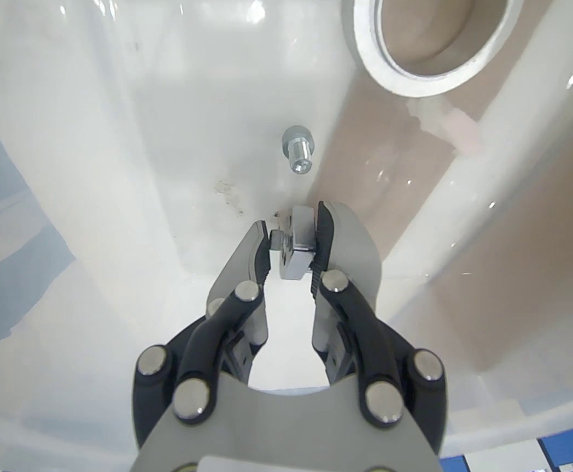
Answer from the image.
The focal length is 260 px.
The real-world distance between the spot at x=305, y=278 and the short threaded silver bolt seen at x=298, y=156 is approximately 10 centimeters.
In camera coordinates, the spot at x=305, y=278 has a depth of 18 centimeters.
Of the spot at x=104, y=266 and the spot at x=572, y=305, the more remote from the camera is the spot at x=104, y=266.
